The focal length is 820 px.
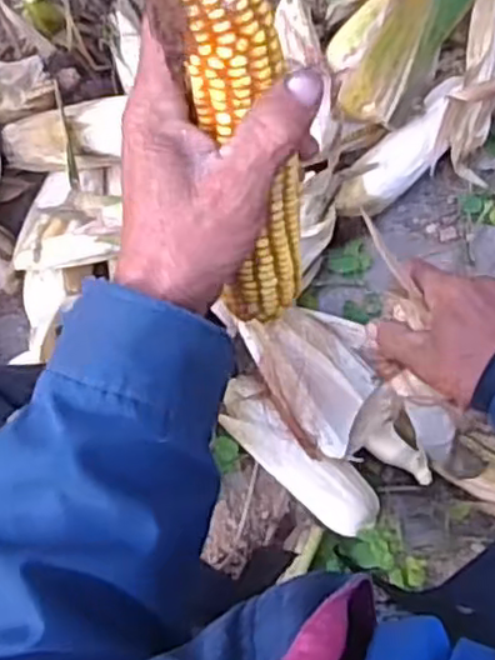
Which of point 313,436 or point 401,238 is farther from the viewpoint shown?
point 401,238

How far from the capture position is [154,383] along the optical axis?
369mm

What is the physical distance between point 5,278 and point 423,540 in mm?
557

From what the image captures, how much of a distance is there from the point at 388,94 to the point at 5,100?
0.411 m

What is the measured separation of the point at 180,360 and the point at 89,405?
45mm

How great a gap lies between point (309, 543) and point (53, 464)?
58.0cm

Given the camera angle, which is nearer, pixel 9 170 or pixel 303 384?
pixel 303 384

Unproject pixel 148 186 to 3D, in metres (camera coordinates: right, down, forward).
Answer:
(-0.043, -0.062, 0.366)

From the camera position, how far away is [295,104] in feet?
1.151

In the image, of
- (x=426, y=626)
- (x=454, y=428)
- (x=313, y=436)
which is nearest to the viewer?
(x=426, y=626)

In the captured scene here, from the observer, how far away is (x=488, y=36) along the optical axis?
0.887 metres

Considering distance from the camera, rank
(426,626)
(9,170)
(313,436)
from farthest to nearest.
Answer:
(9,170)
(313,436)
(426,626)

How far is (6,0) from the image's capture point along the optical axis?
97.3 cm

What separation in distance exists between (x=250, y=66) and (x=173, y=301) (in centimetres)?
10.4

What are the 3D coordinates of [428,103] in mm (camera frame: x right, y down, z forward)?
(203, -253, 931)

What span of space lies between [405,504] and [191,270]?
0.630 m

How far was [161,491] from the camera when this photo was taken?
1.224ft

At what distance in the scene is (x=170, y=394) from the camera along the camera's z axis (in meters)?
0.376

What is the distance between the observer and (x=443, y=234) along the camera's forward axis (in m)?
0.978

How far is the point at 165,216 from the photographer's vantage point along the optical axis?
36.2 centimetres

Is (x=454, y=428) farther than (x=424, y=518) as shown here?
No

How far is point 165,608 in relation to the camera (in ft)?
1.262

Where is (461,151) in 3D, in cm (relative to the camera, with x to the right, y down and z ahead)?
(24.5, -20.2, 94.3)
